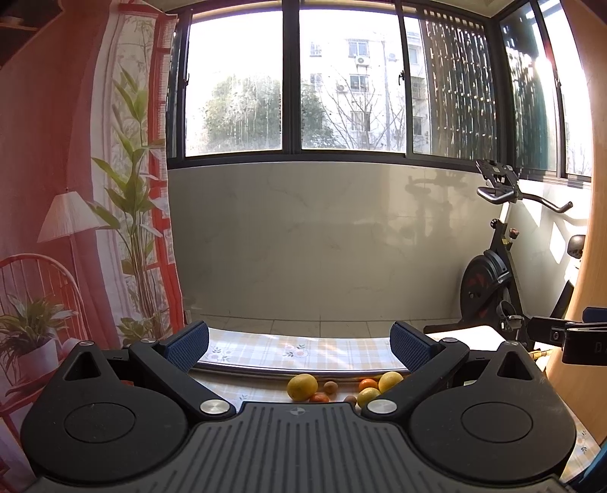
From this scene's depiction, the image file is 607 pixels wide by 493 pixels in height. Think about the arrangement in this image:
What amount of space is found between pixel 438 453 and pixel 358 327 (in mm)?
1783

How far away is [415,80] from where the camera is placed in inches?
58.60

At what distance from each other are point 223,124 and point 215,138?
0.355 feet

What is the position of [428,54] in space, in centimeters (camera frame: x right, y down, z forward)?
(90.0, -140.3, 143.7)

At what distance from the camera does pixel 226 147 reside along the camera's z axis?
1708 millimetres

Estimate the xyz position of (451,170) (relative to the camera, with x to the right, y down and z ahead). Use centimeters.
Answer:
(92.4, -52.4, 148.3)

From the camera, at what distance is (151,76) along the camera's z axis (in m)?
0.823

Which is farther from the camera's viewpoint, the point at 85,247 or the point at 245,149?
the point at 245,149

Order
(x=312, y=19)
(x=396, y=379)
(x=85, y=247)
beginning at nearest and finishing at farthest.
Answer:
(x=396, y=379) → (x=85, y=247) → (x=312, y=19)

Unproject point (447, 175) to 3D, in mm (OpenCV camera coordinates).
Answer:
(894, -491, 1492)

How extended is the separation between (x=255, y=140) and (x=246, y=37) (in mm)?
772

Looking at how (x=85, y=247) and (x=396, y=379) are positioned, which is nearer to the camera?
(x=396, y=379)

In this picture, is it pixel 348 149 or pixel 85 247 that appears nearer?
pixel 85 247

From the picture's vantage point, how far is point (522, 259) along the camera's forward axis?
48.48 inches

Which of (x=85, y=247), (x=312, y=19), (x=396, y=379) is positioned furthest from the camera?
(x=312, y=19)

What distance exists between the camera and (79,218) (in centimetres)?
64.6

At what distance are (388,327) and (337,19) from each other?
2073 millimetres

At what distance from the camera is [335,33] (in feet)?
4.642

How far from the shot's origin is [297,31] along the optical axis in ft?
4.651

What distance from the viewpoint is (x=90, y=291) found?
0.711 m

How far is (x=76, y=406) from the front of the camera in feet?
0.156

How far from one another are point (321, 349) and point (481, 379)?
0.673 meters

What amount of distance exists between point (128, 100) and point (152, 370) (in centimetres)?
105.0
